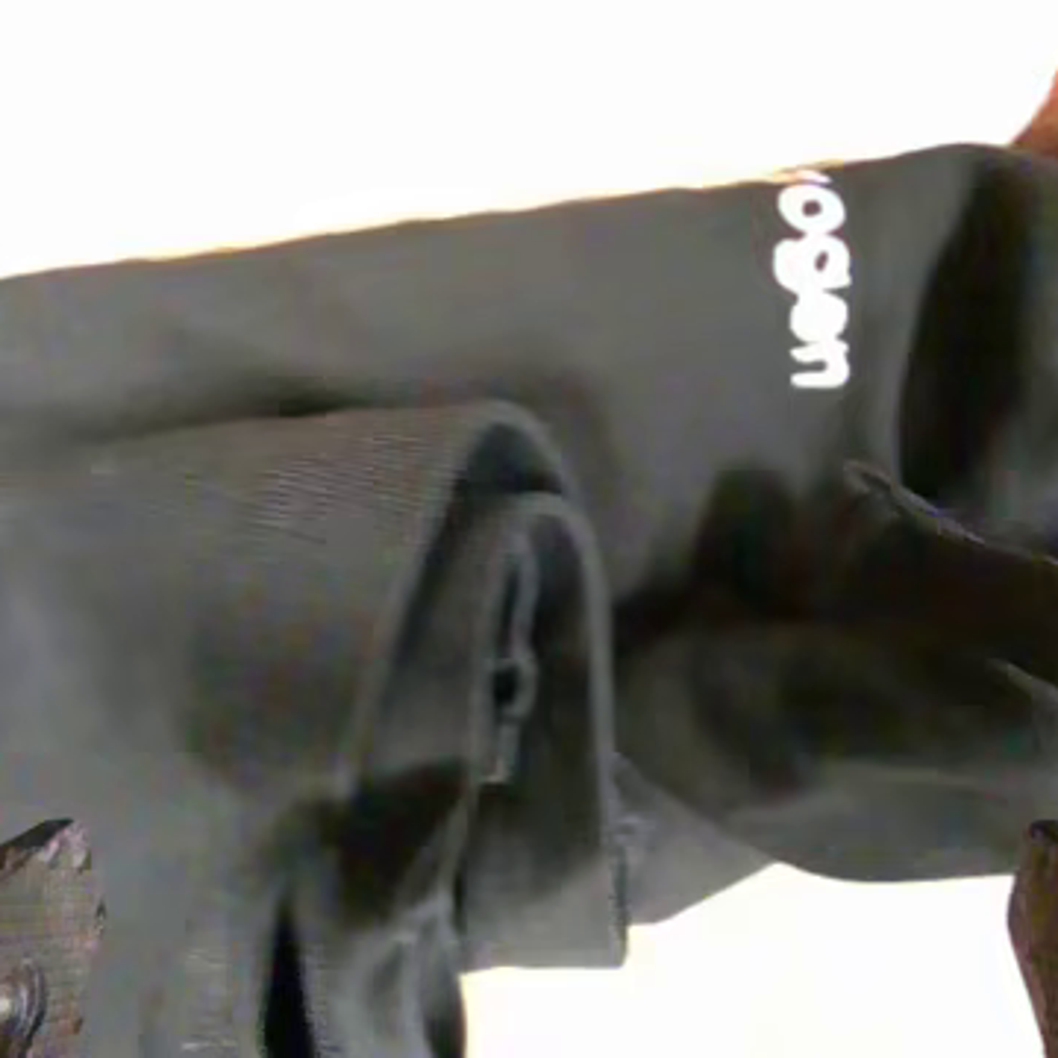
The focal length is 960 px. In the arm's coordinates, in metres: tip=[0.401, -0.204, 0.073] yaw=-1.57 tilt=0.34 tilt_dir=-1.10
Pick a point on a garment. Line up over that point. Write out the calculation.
Garment: pixel (348, 559)
Where the gripper would land: (458, 664)
Offset right in the picture ~ -0.014 m
Offset up in the picture ~ 0.016 m
Picture right, in the arm's axes = (cos(yaw), sin(yaw)) = (cos(-1.57), sin(-1.57)) = (0.001, -1.000)
Picture up, in the arm's axes = (-sin(yaw), cos(yaw)) = (1.000, 0.001)
Move = offset right * picture right + offset up * picture up = -0.014 * (0.001, -1.000) + 0.016 * (1.000, 0.001) = (0.016, 0.014) m
New position = tip + move = (0.401, -0.204) + (0.016, 0.014) = (0.417, -0.190) m
Length of the move = sqrt(0.016**2 + 0.014**2) = 0.021 m
Lined up to begin with (within 0.02 m)? 0.021 >= 0.02, so no
